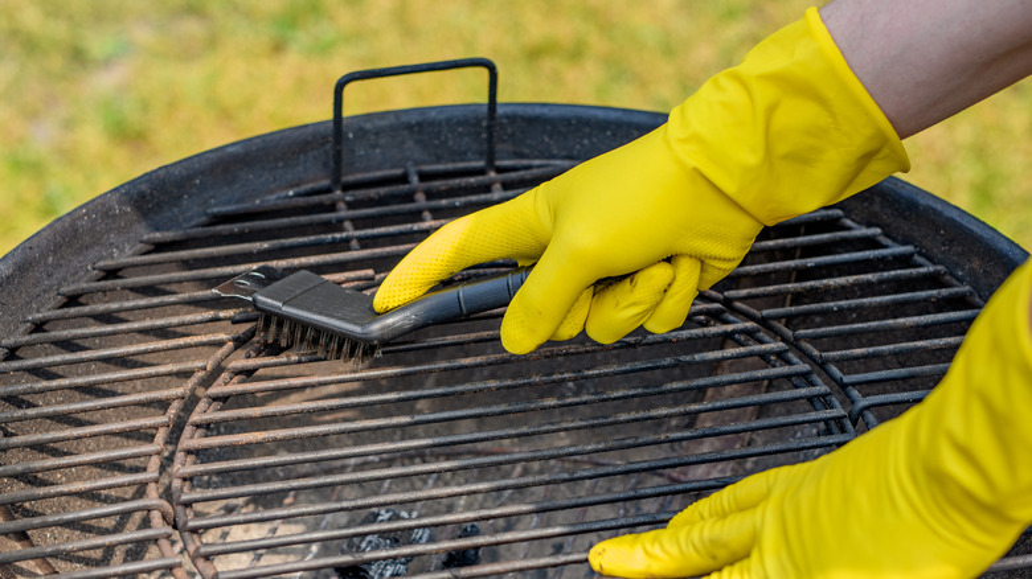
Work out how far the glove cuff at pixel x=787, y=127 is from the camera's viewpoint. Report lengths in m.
0.541

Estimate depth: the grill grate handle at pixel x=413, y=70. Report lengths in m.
0.623

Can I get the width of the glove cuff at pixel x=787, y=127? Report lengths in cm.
10.1

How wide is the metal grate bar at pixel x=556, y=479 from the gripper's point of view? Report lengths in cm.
0.5

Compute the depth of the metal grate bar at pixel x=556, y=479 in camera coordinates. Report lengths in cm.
54.3

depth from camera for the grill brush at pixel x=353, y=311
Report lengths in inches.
22.6

